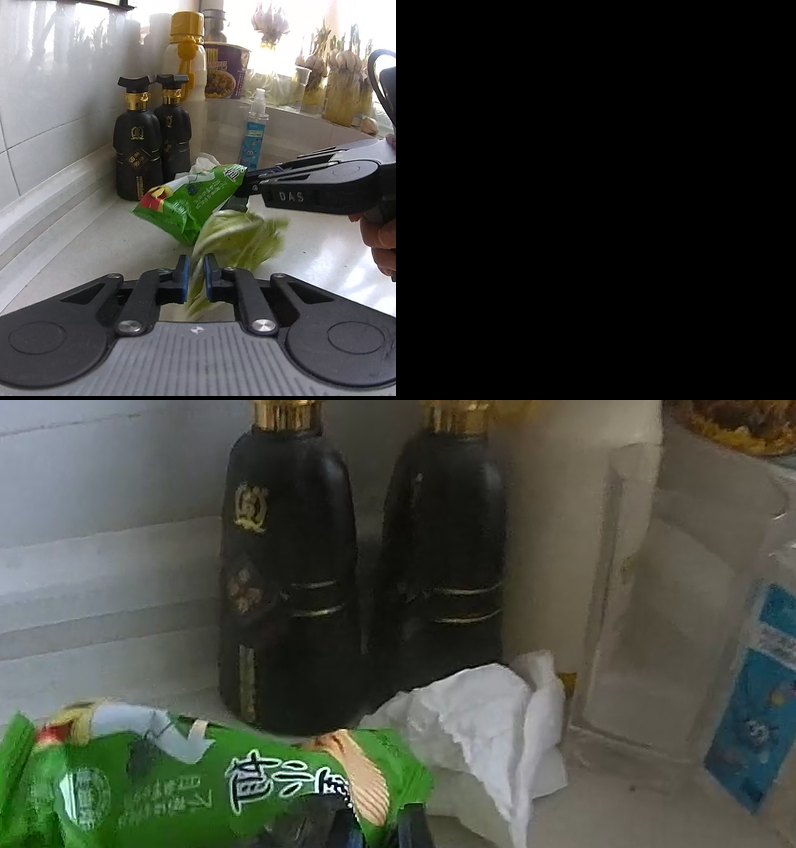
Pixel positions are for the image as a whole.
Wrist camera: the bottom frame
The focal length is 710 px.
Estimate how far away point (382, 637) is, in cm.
25.9
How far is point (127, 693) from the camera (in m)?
0.282
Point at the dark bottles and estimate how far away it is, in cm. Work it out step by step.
Pixel: (289, 527)
Edge pixels: (221, 521), (355, 521)
Size in pixels = 355 - 221 = 134 px
Physical size ≈ 4.7 cm
Distance from the camera = focal length * physical size / size in pixels = 710 * 4.7 / 134 = 24.9 cm
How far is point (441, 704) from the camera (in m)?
0.218
